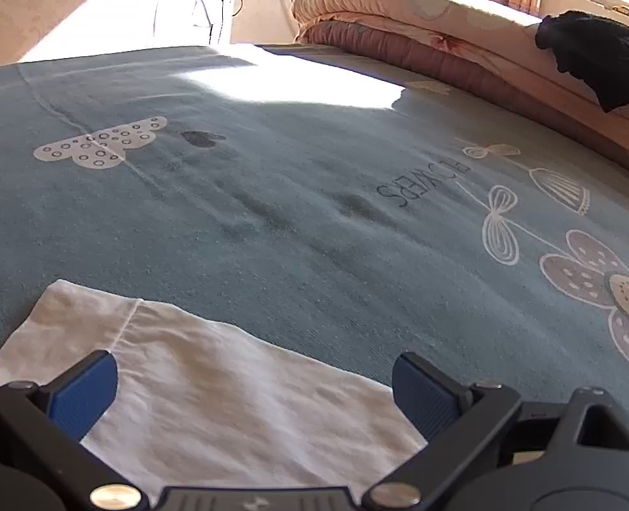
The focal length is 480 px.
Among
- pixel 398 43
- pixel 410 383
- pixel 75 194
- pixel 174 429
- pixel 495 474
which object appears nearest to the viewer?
pixel 495 474

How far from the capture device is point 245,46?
799mm

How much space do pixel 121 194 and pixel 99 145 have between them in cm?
9.1

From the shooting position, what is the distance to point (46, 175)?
0.316m

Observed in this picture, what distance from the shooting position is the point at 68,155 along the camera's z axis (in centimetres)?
34.8

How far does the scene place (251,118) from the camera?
1.546 ft

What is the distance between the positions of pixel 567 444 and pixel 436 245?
0.855 feet

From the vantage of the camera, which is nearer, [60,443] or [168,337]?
[60,443]

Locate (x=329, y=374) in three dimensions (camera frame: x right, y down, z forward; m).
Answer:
(0.008, 0.054, 0.213)

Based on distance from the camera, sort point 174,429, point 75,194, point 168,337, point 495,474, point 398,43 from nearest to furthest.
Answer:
1. point 495,474
2. point 174,429
3. point 168,337
4. point 75,194
5. point 398,43

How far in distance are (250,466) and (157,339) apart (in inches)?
2.83

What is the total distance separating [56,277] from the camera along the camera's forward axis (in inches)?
9.07

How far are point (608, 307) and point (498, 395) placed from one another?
0.287 metres

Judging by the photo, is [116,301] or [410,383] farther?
[116,301]

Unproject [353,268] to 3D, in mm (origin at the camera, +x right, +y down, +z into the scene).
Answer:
(24, 8, 287)

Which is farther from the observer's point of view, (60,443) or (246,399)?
(246,399)

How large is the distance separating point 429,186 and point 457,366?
0.677 ft

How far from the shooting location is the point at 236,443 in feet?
0.561

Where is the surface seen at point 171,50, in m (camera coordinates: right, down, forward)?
(-0.227, -0.337, 0.701)

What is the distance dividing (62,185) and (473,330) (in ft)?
0.961

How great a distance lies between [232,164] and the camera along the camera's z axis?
374 millimetres

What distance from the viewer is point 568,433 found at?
0.246ft

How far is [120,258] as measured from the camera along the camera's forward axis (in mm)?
254
